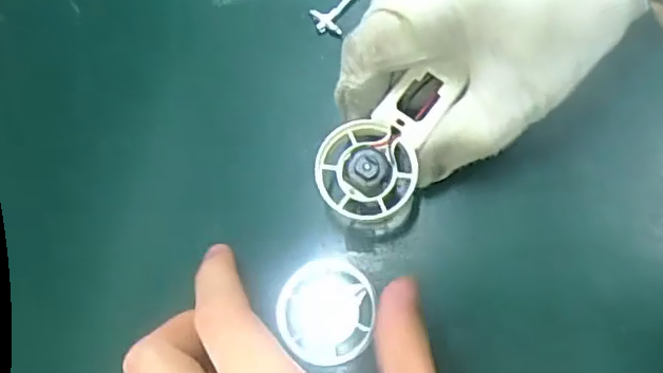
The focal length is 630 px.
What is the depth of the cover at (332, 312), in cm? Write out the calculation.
Edges: (325, 258), (325, 368)
True size ≈ 4.3 cm
Size in the image = 368 − 258 = 110 px
Distance = focal length × true size ÷ size in the image = 630 × 4.3 ÷ 110 = 24.6 cm
